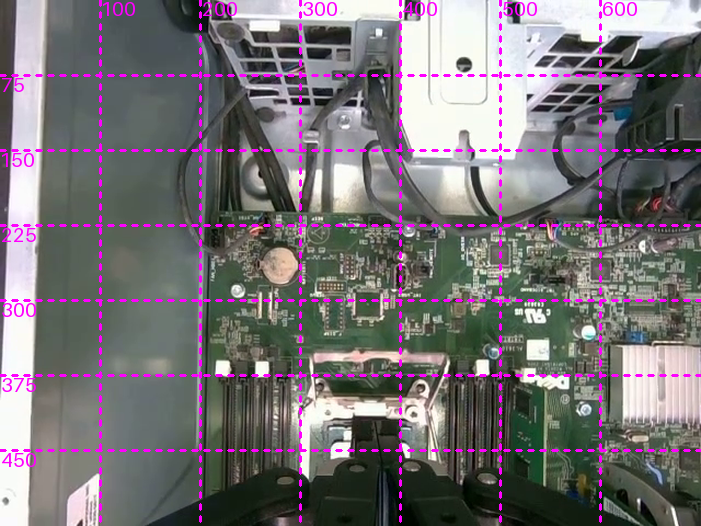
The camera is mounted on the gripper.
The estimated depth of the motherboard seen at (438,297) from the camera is 24.3 cm.
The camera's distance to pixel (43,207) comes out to 9.5 cm.
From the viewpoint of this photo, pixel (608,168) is 22.5 cm away.
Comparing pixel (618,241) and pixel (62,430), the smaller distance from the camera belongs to pixel (62,430).
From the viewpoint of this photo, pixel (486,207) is 24.7 cm away.
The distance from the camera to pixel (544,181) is 25.9 cm.
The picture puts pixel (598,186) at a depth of 23.9 cm.
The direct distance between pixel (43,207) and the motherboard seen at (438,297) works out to 19.1 cm.
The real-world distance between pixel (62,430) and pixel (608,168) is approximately 25.8 cm.
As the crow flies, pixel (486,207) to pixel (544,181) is 4.4 cm.
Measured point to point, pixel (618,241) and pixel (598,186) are 3.4 cm apart.
